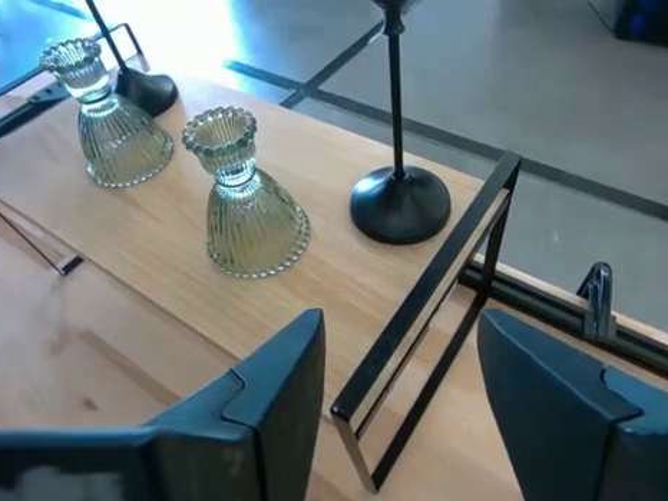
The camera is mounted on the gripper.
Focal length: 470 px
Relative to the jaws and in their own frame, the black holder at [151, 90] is 0.202 m left, 0.049 m up and 0.337 m forward.
